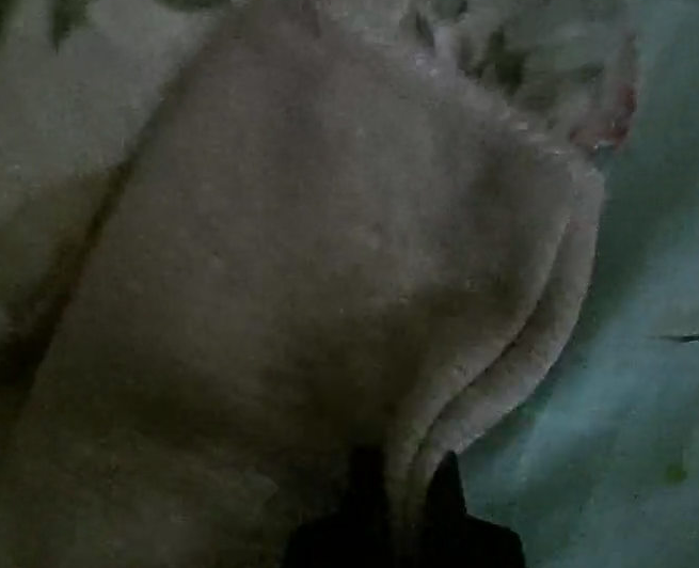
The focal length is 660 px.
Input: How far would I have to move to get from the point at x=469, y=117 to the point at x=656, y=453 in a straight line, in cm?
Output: 8.5
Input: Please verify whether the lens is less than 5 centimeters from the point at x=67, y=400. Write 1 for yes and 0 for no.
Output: 0
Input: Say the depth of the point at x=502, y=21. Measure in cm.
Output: 18.1
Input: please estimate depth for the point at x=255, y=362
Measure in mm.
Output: 128
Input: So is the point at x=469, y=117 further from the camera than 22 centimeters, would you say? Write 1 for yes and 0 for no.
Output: 0
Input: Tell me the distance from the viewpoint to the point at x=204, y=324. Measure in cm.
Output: 13.0
